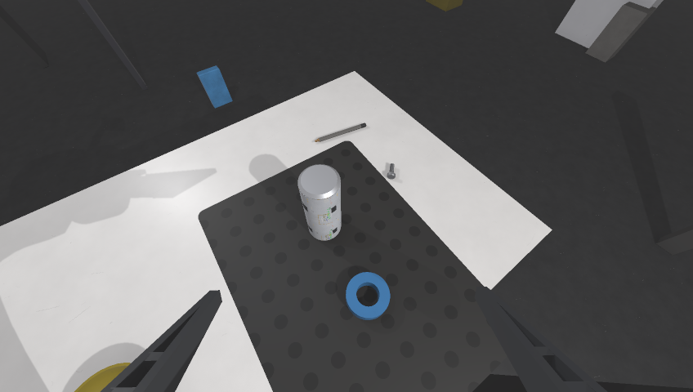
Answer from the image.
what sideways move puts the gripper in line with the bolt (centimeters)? Close to 8.3 cm right.
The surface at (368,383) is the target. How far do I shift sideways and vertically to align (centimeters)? 2.7 cm right and 26.1 cm down, then it's aligned.
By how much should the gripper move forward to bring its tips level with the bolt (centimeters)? Approximately 38.5 cm.
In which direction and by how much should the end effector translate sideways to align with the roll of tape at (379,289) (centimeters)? It's 4.6 cm right.
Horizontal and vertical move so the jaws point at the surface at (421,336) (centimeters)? That's 10.0 cm right and 23.1 cm down.
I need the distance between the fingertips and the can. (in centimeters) Estimated at 22.2 cm.
